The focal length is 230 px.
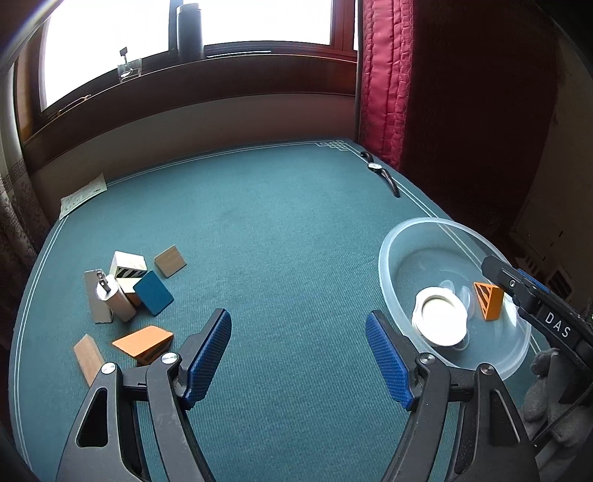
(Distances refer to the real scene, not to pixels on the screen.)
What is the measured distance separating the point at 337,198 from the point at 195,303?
0.258 m

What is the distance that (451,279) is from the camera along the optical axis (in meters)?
0.243

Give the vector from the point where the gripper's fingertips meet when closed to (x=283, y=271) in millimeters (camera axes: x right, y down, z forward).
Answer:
(-14, -12, 115)

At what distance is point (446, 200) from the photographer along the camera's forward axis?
567 mm

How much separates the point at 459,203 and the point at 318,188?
564 millimetres

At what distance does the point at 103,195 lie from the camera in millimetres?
358

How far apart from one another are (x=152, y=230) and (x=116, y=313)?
0.149 meters

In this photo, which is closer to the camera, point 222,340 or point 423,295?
point 222,340

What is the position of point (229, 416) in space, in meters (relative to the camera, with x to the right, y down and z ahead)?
(-0.053, 0.131, 0.140)

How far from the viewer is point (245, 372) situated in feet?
0.552

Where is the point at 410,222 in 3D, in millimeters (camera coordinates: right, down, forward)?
(145, -36, 264)

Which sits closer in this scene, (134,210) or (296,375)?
(296,375)

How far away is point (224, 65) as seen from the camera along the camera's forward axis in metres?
0.392

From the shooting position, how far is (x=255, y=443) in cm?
12.6

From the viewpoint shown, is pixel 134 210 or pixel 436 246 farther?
pixel 134 210

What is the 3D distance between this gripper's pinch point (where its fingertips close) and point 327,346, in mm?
82

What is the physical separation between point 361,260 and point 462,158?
52.2 cm

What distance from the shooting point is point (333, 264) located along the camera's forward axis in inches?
10.10

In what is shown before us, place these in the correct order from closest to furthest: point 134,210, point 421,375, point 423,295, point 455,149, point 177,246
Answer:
point 421,375
point 423,295
point 177,246
point 134,210
point 455,149

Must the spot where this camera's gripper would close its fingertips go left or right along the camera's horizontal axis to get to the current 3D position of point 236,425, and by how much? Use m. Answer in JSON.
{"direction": "left", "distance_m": 0.047}

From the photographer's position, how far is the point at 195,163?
1.440 ft

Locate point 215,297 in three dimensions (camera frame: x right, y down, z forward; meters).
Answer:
(-0.083, 0.048, 0.219)

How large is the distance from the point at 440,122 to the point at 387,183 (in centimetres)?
22.3

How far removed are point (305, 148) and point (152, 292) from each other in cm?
45.1

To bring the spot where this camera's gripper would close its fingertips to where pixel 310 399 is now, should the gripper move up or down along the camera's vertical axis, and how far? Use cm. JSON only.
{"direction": "down", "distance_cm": 8.5}

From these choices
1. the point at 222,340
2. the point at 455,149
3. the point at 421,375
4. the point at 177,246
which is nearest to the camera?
the point at 421,375

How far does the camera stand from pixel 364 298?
22.6 cm
